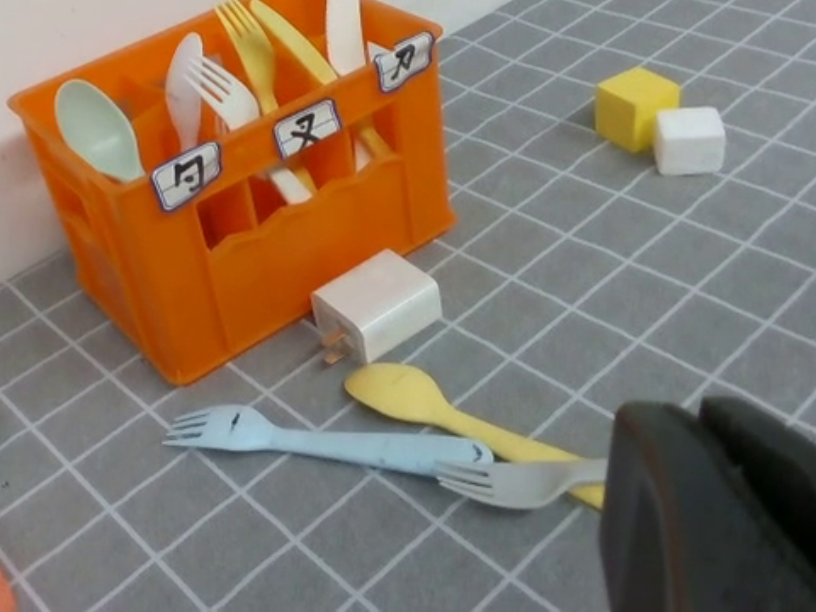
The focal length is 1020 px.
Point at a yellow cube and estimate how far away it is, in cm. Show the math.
Pixel: (631, 97)
Opposite edges: (612, 142), (651, 72)
Size in the image = sqrt((651 - 612)^2 + (142 - 72)^2) = 80 px
Real size: about 5.0 cm
Distance = focal length * real size / size in the image = 1020 * 5.0 / 80 = 63.8 cm
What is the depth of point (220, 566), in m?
0.456
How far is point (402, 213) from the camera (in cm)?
58.9
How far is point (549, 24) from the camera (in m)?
0.817
